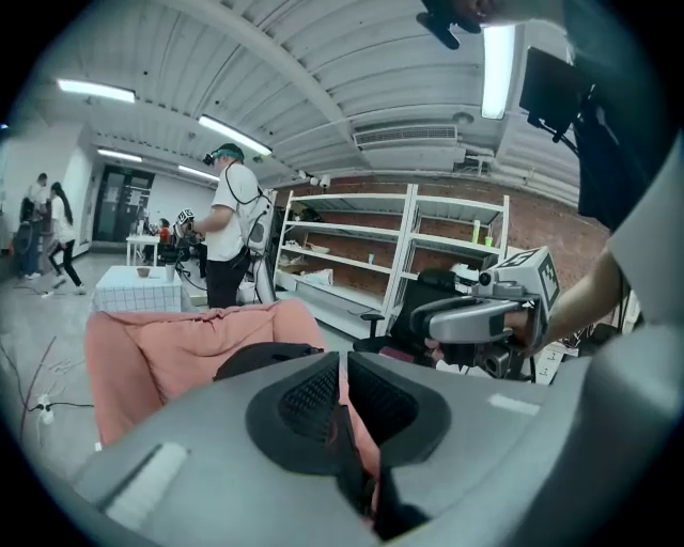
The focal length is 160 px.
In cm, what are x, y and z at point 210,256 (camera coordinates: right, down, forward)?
(-83.4, -10.8, 85.3)

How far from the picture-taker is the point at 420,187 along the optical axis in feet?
7.153

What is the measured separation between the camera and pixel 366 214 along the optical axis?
2626 mm

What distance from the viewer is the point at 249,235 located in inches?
34.72

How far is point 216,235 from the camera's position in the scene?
833mm

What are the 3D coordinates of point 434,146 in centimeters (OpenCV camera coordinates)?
(112.6, -155.8, 151.6)

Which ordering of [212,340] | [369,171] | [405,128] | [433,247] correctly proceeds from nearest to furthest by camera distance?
[212,340]
[405,128]
[433,247]
[369,171]

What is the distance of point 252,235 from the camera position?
0.885m

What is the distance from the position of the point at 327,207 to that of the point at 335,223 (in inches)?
12.93

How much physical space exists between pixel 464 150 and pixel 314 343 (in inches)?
96.17

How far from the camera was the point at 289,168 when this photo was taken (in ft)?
11.481

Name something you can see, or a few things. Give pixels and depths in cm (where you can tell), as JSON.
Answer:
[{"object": "cushion", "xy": [160, 359]}, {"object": "cloth-covered table", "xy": [133, 287]}, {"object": "person", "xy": [233, 231], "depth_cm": 85.0}]

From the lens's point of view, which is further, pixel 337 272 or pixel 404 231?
pixel 337 272

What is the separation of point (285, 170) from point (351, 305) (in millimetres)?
3592

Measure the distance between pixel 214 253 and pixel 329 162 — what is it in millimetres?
3182

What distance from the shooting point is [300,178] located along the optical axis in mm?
3427

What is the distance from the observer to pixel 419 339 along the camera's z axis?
4.096 ft

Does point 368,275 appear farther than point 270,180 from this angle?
No
